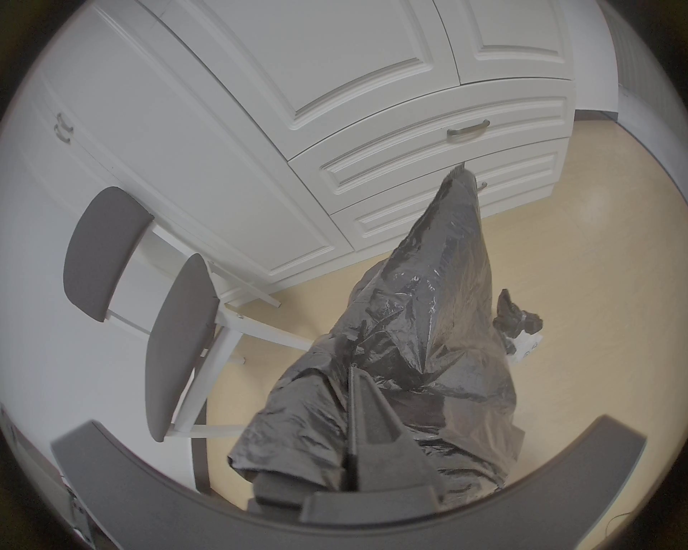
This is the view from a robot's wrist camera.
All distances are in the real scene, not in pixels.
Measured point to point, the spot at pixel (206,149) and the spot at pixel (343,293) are 595 millimetres apart.
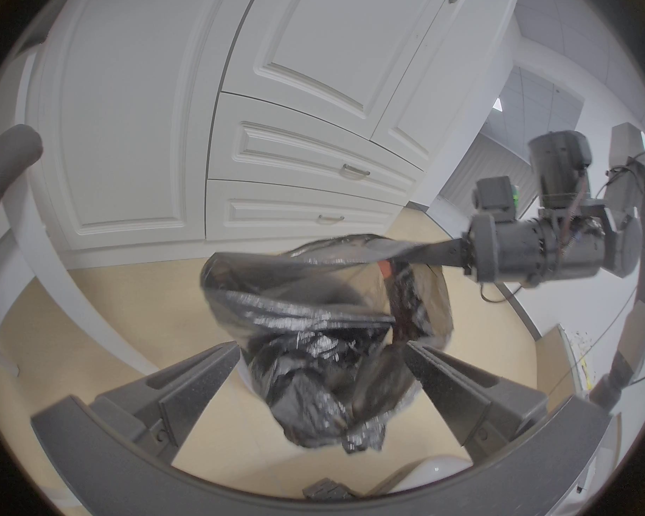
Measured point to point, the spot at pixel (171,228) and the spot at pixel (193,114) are 273 millimetres apart.
